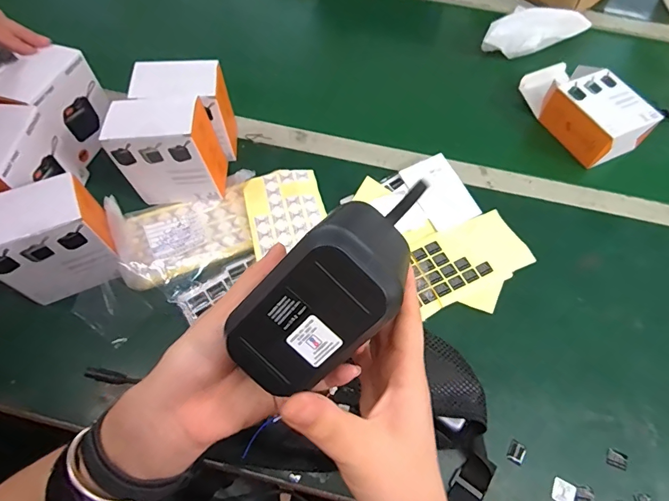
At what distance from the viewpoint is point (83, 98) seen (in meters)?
0.543

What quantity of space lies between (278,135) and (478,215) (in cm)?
30.3

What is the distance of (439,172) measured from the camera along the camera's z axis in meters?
0.550

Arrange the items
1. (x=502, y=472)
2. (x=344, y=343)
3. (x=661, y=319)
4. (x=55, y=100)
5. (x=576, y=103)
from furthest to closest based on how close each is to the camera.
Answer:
(x=576, y=103) > (x=55, y=100) > (x=661, y=319) > (x=502, y=472) > (x=344, y=343)

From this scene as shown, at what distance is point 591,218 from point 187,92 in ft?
1.730

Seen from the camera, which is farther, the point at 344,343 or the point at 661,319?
the point at 661,319

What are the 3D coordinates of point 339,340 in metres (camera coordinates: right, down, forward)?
(0.002, 0.040, 0.184)

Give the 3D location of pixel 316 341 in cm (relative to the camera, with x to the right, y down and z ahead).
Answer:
(-0.8, 4.1, 18.7)

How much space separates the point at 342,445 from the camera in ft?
0.604

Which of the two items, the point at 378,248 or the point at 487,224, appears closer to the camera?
the point at 378,248

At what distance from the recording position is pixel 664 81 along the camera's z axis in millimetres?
893

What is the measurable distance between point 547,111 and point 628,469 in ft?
1.553

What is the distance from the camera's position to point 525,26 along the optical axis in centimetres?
66.3

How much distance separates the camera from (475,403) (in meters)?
0.366

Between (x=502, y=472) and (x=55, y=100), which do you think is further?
(x=55, y=100)

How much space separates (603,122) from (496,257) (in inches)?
9.82

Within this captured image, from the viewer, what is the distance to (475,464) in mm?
385

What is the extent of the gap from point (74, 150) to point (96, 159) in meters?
0.034

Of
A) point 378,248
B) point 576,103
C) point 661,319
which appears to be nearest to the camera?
point 378,248

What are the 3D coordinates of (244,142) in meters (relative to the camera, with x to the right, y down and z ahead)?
(-0.129, -0.157, 0.600)

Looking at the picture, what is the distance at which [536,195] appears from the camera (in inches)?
21.68

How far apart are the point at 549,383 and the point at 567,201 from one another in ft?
0.836

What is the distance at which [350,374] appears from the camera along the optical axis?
0.219m
